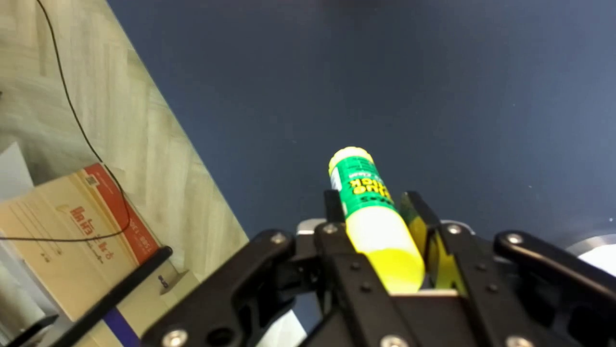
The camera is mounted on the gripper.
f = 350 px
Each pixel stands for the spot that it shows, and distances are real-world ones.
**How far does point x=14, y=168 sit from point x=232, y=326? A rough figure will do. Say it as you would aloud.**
one hundred fifty-five centimetres

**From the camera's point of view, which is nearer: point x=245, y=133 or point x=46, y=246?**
point x=245, y=133

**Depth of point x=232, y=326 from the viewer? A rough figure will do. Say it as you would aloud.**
eight centimetres

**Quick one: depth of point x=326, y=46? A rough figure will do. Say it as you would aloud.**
thirty-five centimetres

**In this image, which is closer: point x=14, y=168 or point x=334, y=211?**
point x=334, y=211

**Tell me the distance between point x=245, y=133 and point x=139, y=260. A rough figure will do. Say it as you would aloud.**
one hundred nineteen centimetres

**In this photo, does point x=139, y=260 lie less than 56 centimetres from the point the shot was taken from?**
nope

